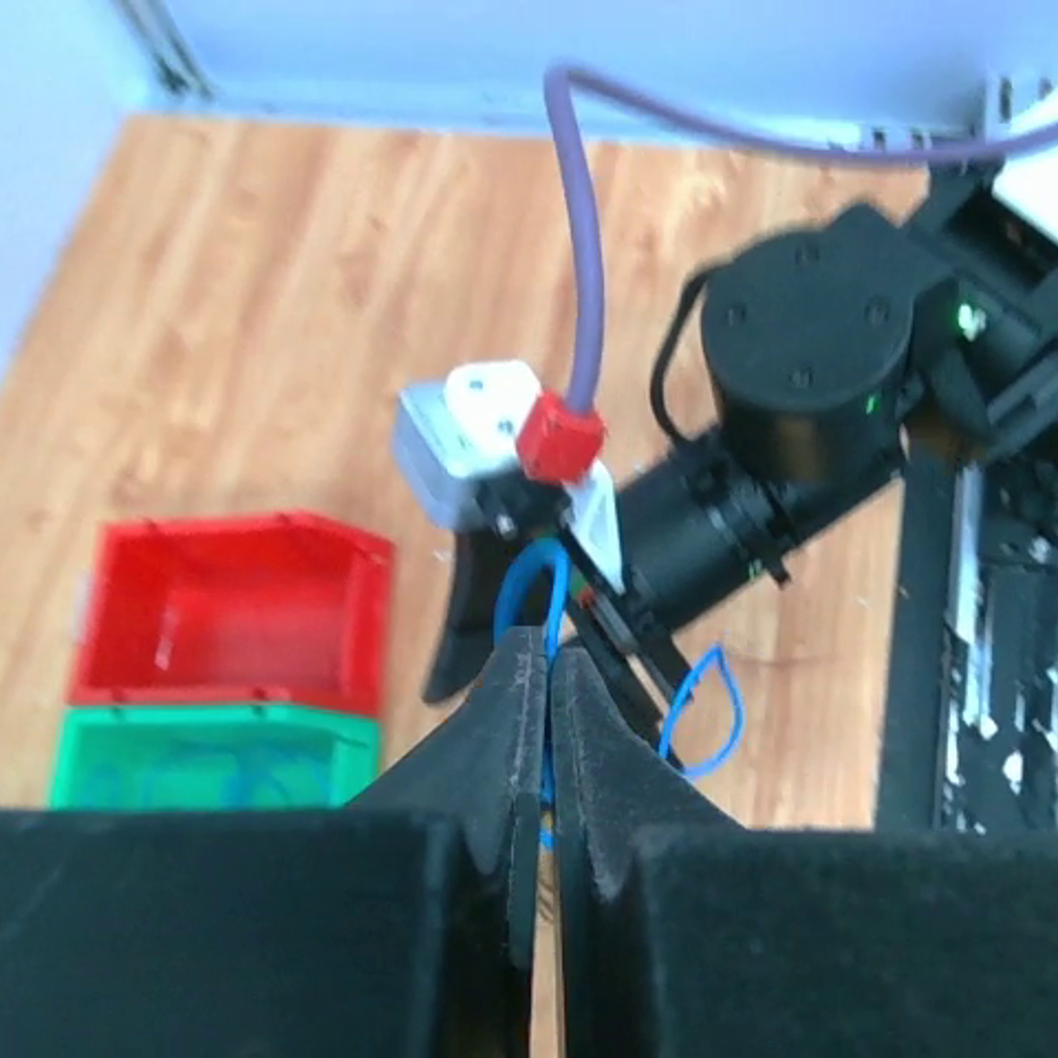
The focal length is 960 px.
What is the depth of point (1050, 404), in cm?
32.2
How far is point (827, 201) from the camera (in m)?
0.732
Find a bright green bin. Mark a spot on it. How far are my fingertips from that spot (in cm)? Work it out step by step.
Where the fingertips would meet: at (547, 657), depth ≈ 14.9 cm
Bright green bin: at (214, 759), depth ≈ 62.0 cm
Ahead = object depth − fingertip depth = 62.0 − 14.9 = 47.1 cm
Right of the fingertips ≈ -22.0 cm
Down from the fingertips ≈ 12.6 cm
Distance = √(ahead² + right² + down²) = √(47.1² + (-22.0)² + 12.6²) = 53.5 cm
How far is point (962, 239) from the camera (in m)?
0.327
